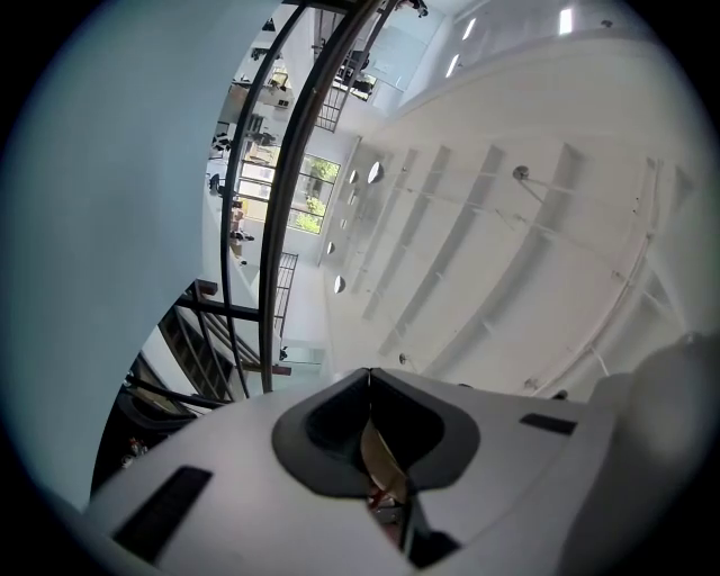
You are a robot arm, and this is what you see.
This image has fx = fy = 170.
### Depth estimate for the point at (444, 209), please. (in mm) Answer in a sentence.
The point at (444, 209) lies at roughly 3410mm from the camera.

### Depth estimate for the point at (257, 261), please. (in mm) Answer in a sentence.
The point at (257, 261) lies at roughly 6703mm from the camera.

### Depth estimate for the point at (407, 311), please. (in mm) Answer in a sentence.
The point at (407, 311) lies at roughly 3966mm from the camera.

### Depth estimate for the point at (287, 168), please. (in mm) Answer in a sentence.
The point at (287, 168) lies at roughly 471mm from the camera.

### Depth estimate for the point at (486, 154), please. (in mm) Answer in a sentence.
The point at (486, 154) lies at roughly 2276mm from the camera.

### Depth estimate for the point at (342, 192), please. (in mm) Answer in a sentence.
The point at (342, 192) lies at roughly 6556mm from the camera.

